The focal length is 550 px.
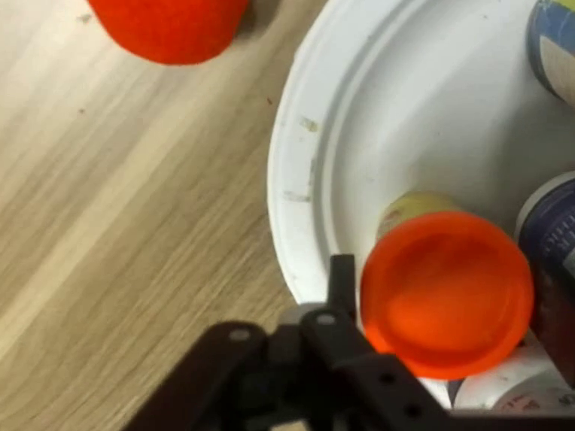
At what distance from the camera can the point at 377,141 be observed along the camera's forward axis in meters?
0.19

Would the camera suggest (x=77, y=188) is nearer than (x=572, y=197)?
No

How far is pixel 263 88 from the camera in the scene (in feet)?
0.62

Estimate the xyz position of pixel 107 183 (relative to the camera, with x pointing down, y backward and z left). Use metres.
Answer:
(-0.012, -0.215, 0.067)

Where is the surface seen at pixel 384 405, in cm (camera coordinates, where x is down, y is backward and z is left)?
(3.1, -8.8, -1.6)

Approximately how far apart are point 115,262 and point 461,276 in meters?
0.14

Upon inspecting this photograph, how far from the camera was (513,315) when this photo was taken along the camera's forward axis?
0.487 feet

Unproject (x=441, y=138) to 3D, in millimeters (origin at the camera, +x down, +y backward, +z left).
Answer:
(-27, -188, -54)

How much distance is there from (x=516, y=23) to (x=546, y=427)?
0.13 metres

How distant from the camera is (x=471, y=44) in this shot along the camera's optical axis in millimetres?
171

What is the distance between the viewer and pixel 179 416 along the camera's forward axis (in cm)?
9.5

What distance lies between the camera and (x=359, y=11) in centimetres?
15.5

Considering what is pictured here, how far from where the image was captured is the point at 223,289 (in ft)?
0.77

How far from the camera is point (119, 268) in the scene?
0.23 meters

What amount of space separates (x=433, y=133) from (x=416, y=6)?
0.150 feet

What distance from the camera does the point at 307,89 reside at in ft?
0.55

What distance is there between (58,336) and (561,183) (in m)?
0.22

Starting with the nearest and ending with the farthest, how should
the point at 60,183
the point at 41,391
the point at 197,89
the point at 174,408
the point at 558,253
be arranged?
the point at 174,408, the point at 558,253, the point at 197,89, the point at 60,183, the point at 41,391

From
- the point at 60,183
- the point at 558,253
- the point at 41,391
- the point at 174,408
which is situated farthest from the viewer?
the point at 41,391

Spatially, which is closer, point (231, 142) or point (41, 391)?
point (231, 142)

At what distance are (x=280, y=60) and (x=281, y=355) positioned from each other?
10.4 cm

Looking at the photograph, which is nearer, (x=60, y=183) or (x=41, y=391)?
(x=60, y=183)

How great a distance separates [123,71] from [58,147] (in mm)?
40
